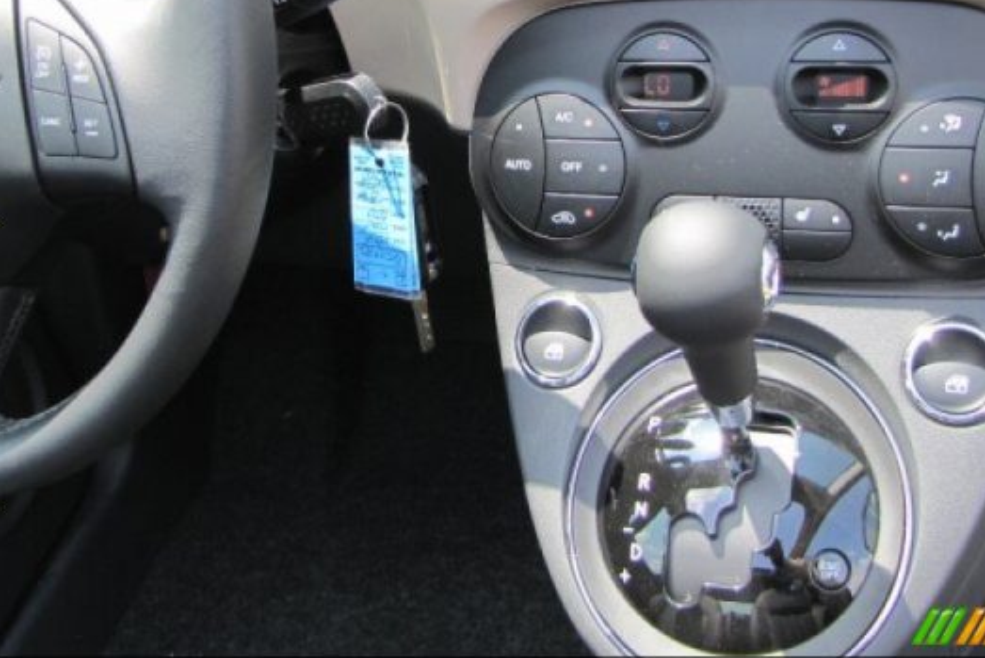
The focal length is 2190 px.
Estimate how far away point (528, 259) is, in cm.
104.8
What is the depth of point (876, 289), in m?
0.977
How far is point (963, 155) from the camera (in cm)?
94.5
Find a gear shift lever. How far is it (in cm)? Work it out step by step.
Pixel: (710, 304)
Edges: (692, 202), (744, 474)
Size in pixels = √((744 - 692)² + (474 - 202)²) = 277 px
Real size ≈ 10.6 cm
Depth = focal length × real size / size in pixels = 2190 × 10.6 / 277 = 83.8 cm
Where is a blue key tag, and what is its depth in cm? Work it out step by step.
Pixel: (385, 213)
Edges: (377, 108), (390, 296)
Size in pixels = √((390 - 377)² + (296 - 108)²) = 188 px
Real size ≈ 8.5 cm
Depth = focal length × real size / size in pixels = 2190 × 8.5 / 188 = 99.0 cm
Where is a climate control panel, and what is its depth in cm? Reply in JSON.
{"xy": [776, 134], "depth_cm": 98.4}
